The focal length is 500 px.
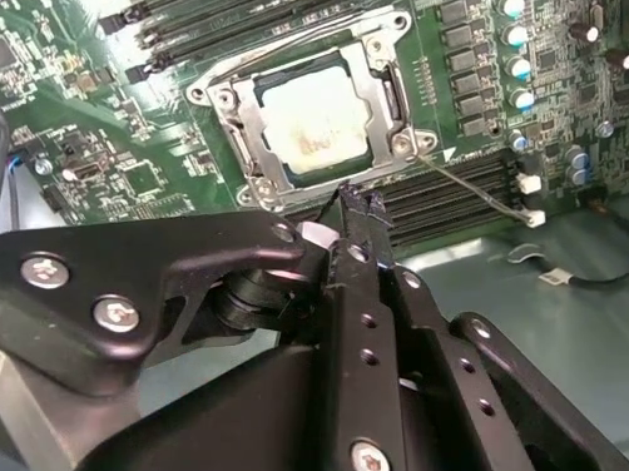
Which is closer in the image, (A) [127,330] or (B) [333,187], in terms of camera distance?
(A) [127,330]

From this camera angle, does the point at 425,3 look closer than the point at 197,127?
Yes

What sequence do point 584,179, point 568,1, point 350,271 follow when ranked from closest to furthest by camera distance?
point 350,271
point 568,1
point 584,179

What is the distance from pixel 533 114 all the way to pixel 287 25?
11.9 cm

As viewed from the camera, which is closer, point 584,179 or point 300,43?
point 300,43

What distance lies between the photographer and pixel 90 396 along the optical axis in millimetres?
68

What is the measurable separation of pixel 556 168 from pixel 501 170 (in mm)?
29

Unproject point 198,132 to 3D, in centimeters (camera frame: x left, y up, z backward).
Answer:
(5.4, 4.9, -23.6)

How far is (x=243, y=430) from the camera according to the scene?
0.065 m

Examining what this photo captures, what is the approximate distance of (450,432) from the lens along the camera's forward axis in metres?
0.078

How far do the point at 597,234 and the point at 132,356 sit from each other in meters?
0.238

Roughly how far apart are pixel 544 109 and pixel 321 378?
0.203 metres

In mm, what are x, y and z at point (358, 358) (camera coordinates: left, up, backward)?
(-7, -20, -80)

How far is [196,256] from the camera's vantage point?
0.297 feet

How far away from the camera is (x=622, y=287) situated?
21.1cm

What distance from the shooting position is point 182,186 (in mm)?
251

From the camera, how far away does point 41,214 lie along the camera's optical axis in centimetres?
27.5

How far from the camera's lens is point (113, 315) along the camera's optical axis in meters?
0.069

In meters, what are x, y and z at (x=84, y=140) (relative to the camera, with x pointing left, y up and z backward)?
(0.109, 0.045, -0.237)

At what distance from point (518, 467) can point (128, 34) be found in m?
0.209

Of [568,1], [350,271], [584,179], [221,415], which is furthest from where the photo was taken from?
[584,179]

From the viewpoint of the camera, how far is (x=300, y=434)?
6.9 centimetres

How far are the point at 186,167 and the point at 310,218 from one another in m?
0.067
